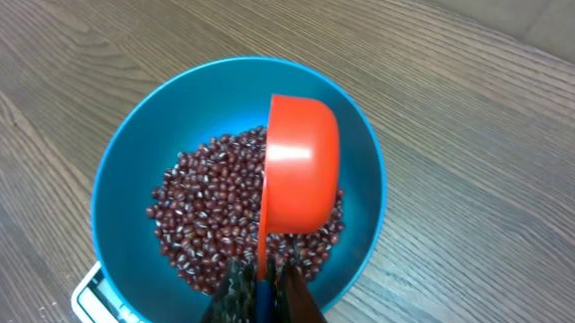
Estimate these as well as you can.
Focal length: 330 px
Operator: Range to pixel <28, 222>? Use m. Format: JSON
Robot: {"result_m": 0.293}
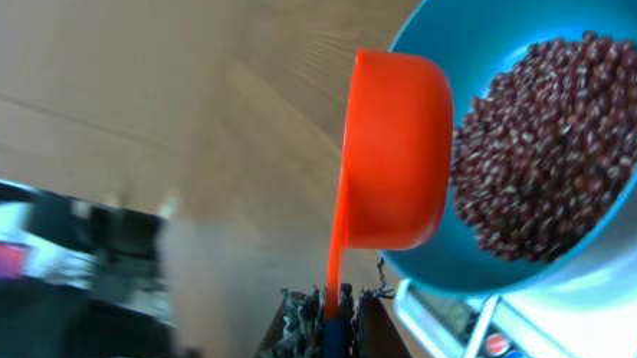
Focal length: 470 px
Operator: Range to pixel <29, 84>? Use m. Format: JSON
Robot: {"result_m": 0.847}
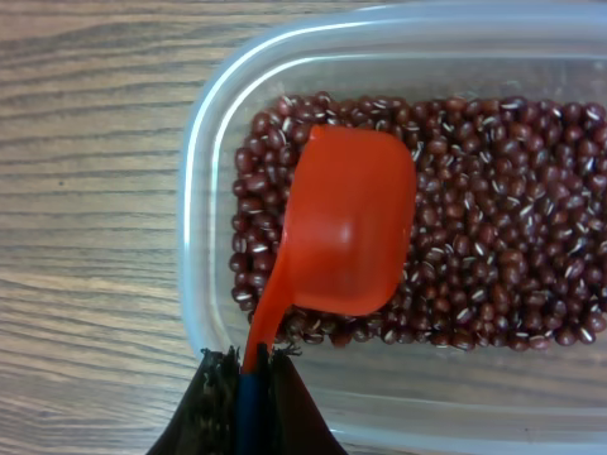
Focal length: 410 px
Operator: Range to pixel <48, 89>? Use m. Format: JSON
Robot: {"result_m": 0.178}
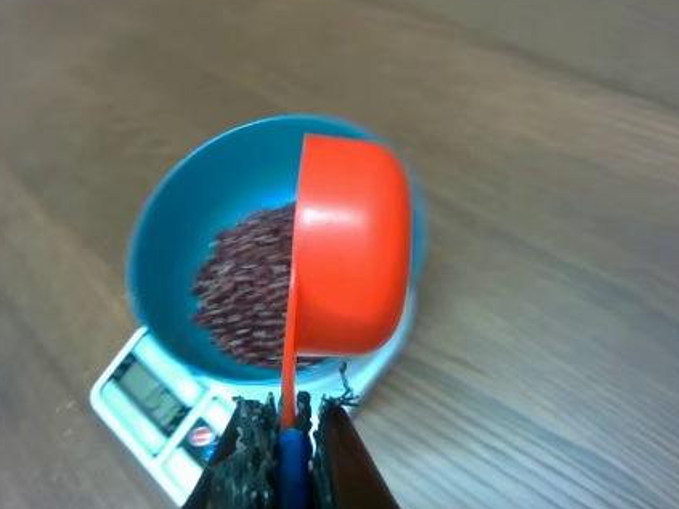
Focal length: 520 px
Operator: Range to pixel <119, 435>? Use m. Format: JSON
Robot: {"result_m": 0.338}
